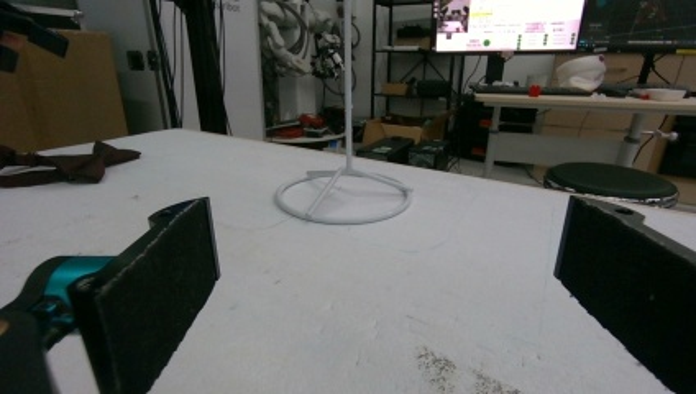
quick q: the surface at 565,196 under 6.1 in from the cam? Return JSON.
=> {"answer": false}
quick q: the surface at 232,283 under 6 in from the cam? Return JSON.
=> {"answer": false}
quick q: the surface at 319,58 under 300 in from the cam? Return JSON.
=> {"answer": true}
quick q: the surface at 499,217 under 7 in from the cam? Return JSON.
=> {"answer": false}
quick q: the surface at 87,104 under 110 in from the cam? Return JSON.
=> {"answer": true}
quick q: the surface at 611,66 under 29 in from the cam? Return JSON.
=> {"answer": false}
